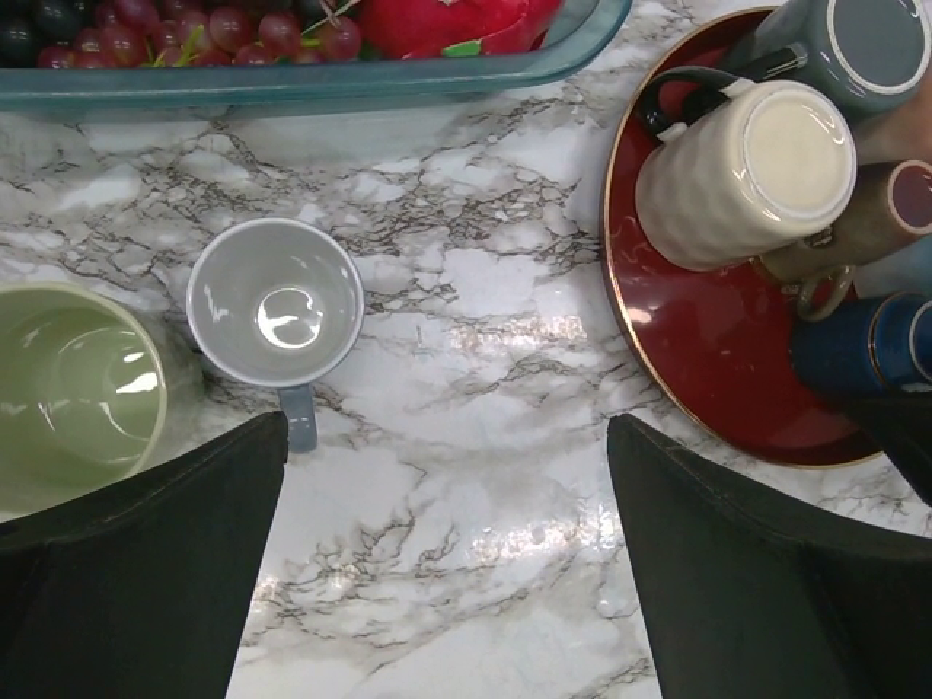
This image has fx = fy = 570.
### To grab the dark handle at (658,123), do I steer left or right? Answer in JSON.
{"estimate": "right"}

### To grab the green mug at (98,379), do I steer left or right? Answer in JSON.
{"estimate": "left"}

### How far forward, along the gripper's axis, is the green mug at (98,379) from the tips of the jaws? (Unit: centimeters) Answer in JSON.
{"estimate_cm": 9}

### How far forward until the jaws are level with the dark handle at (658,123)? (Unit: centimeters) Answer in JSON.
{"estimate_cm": 25}

